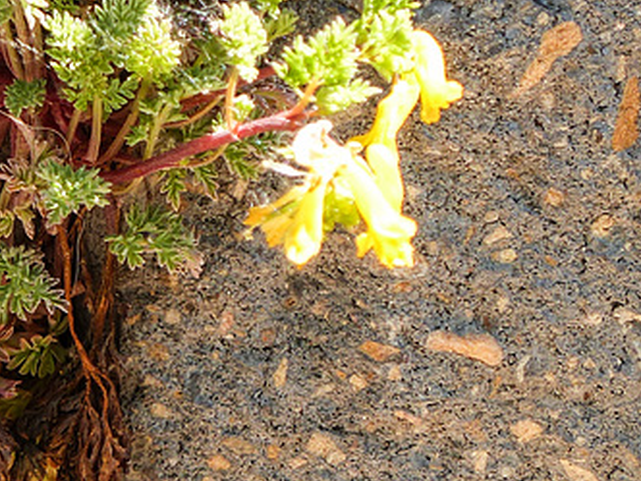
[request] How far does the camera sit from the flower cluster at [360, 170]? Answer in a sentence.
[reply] The z-distance from the camera to the flower cluster at [360, 170] is 9.6 in.
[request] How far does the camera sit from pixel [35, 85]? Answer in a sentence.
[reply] The z-distance from the camera to pixel [35, 85] is 10.7 in.
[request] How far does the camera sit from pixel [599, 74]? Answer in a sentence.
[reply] The z-distance from the camera to pixel [599, 74] is 12.2 in.
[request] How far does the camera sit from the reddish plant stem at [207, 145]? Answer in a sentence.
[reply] The z-distance from the camera to the reddish plant stem at [207, 145] is 10.5 in.
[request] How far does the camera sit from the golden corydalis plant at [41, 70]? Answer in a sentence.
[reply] The z-distance from the camera to the golden corydalis plant at [41, 70] is 10.8 in.
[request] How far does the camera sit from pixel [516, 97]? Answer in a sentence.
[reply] The z-distance from the camera to pixel [516, 97] is 12.2 in.
